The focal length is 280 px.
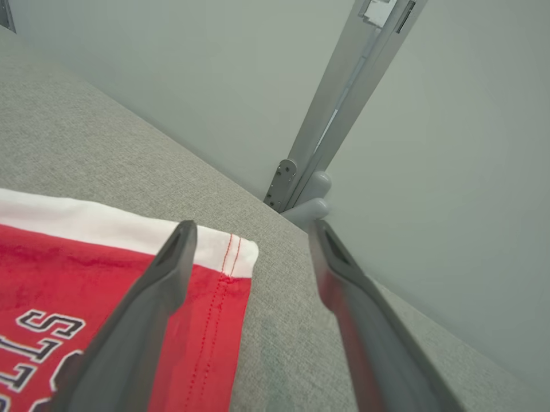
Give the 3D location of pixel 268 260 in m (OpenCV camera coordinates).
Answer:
(-0.005, 0.042, 0.218)

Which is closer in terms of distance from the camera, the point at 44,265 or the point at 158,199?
the point at 44,265

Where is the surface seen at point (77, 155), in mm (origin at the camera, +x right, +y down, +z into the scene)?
(-161, -41, 214)

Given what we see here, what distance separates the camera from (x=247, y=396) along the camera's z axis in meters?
0.145

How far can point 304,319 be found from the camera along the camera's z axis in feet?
0.637

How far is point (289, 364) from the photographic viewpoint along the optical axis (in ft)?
0.546

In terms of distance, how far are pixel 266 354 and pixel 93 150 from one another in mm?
209

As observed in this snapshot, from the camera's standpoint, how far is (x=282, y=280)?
0.210 metres

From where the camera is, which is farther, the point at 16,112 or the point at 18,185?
the point at 16,112

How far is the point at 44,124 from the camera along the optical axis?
0.739ft

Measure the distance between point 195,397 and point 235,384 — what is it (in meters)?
0.023

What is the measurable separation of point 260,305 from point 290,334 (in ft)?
0.082

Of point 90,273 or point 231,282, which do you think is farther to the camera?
point 231,282

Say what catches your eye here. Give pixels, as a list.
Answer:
- grey metal post [334, 114]

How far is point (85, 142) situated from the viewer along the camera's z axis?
0.228 meters

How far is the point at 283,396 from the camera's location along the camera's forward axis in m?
0.152

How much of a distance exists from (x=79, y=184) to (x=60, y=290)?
3.63 inches

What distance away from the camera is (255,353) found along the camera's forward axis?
162 millimetres
